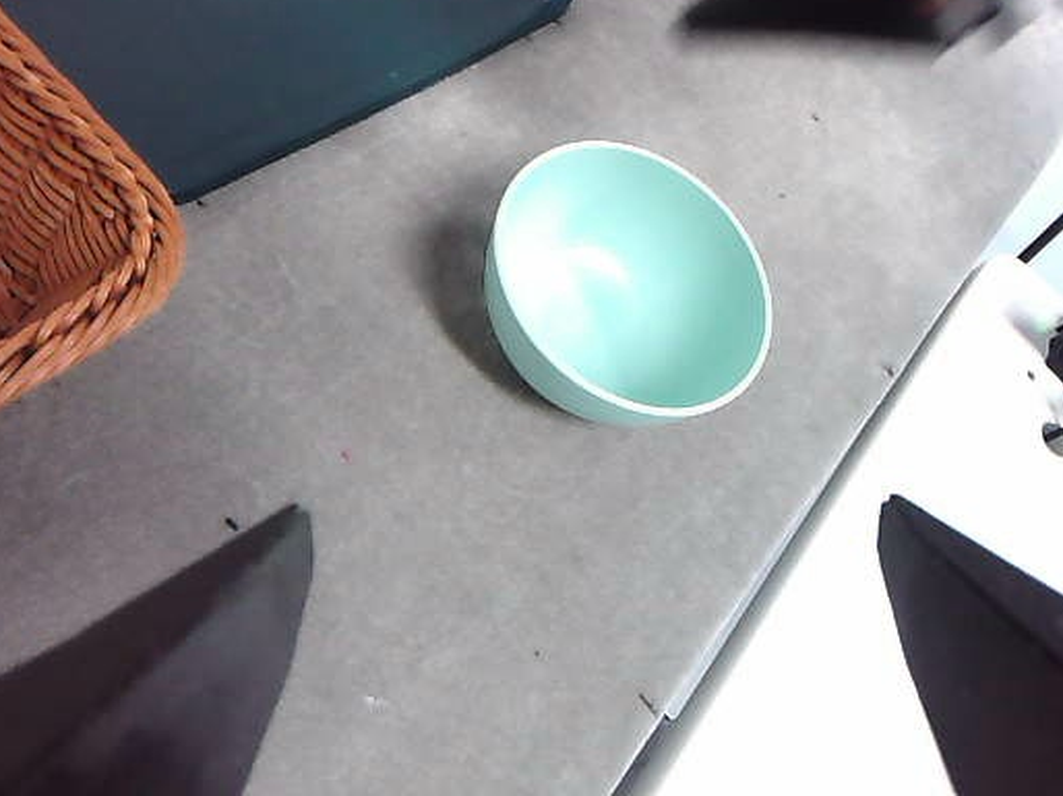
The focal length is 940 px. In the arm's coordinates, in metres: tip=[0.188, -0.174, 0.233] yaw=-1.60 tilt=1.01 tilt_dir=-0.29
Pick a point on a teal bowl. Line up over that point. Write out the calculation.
Teal bowl: at (627, 280)
Going straight down, the gripper lands at: (335, 767)
Offset right in the image ≈ 0.097 m
Offset up in the image ≈ 0.203 m
Image right, in the arm's axes = (cos(yaw), sin(yaw)) = (cos(-1.60), sin(-1.60)) = (-0.029, -1.000)
Image up, in the arm's axes = (-sin(yaw), cos(yaw)) = (1.000, -0.029)
Move = offset right × image right + offset up × image up = 0.097 × (-0.029, -1.000) + 0.203 × (1.000, -0.029) = (0.200, -0.103) m
Target = tip + move = (0.188, -0.174) + (0.200, -0.103) = (0.388, -0.277) m
Distance to move = √(0.200² + (-0.103)²) = 0.225 m
Lined up to begin with (within 0.02 m)? 0.225 ≥ 0.02, so no
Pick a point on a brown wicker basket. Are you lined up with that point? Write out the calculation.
Brown wicker basket: at (52, 247)
Going straight down, the gripper lands at: (335, 767)
Offset right in the image ≈ -0.114 m
Offset up in the image ≈ 0.135 m
Image right, in the arm's axes = (cos(yaw), sin(yaw)) = (cos(-1.60), sin(-1.60)) = (-0.029, -1.000)
Image up, in the arm's axes = (-sin(yaw), cos(yaw)) = (1.000, -0.029)
Move = offset right × image right + offset up × image up = -0.114 × (-0.029, -1.000) + 0.135 × (1.000, -0.029) = (0.138, 0.110) m
Target = tip + move = (0.188, -0.174) + (0.138, 0.110) = (0.326, -0.064) m
Distance to move = √(0.138² + 0.110²) = 0.176 m
Lined up (within 0.02 m)? 0.176 ≥ 0.02, so no
